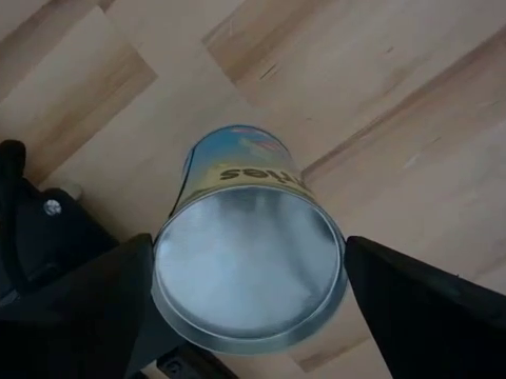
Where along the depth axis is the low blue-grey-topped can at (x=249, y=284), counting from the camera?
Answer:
12cm
